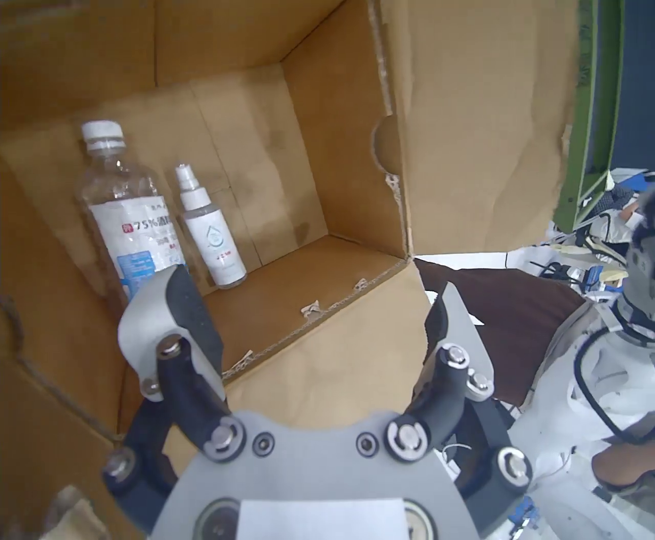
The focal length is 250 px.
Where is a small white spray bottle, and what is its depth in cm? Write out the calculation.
Pixel: (205, 222)
Endpoints: (179, 166), (235, 285)
Apparent size = sqrt((235 - 179)**2 + (285 - 166)**2) = 132 px
Actual size ~ 14.3 cm
Distance from the camera = focal length * actual size / apparent size = 250 * 14.3 / 132 = 27.1 cm
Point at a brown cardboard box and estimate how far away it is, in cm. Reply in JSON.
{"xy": [292, 143], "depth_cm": 31.9}
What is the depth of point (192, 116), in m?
0.255
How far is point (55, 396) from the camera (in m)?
0.128
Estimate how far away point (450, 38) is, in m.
0.160
